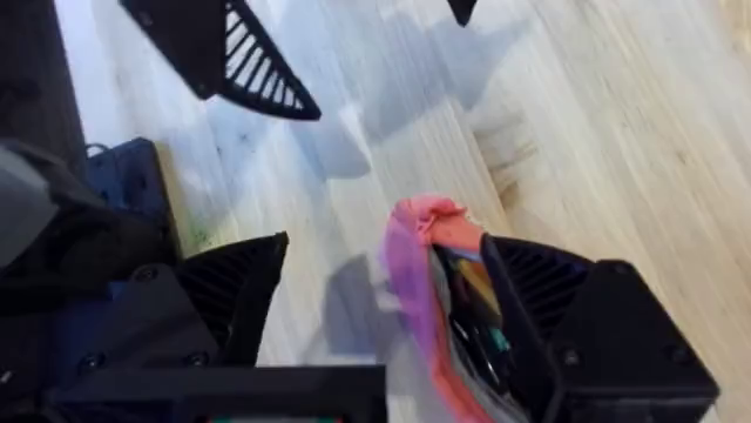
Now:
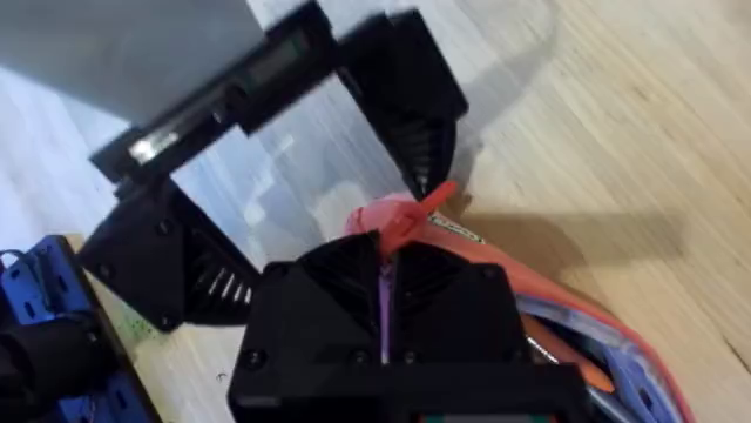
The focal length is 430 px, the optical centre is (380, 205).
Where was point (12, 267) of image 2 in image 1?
[95, 157]
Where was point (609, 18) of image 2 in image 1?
[671, 91]
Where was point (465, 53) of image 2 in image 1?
[548, 86]
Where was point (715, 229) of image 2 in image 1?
[712, 280]
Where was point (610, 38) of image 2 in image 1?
[668, 107]
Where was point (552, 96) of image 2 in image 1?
[609, 140]
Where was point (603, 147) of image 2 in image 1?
[640, 192]
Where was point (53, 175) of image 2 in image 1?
[157, 87]
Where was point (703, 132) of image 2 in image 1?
[722, 201]
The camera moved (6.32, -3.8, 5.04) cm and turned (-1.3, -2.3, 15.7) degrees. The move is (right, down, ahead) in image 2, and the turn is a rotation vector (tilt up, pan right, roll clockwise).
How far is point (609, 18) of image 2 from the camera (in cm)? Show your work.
In image 1: (671, 91)
Lens distortion: small
Corrected for the turn = (671, 91) rotated by (1.3, 2.3, -15.7) degrees = (654, -2)
Shift in x = 654 - 609 = 45 px
Pixels from centre = 654 - 380 = 274 px
Depth = (focal length * move right - pixels from centre * move ahead) / shift = (430 * 6.32 - 274 * 5.04) / 45 = (2717.6 - 1380.96) / 45 = 1336.64 / 45 = 29.7 cm
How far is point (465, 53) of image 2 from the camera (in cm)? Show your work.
In image 1: (548, 86)
Lens distortion: small
Corrected for the turn = (548, 86) rotated by (1.3, 2.3, -15.7) degrees = (528, 29)
Shift in x = 528 - 465 = 63 px
Pixels from centre = 528 - 380 = 148 px
Depth = (focal length * move right - pixels from centre * move ahead) / shift = (430 * 6.32 - 148 * 5.04) / 63 = (2717.6 - 745.92) / 63 = 1971.68 / 63 = 31.3 cm
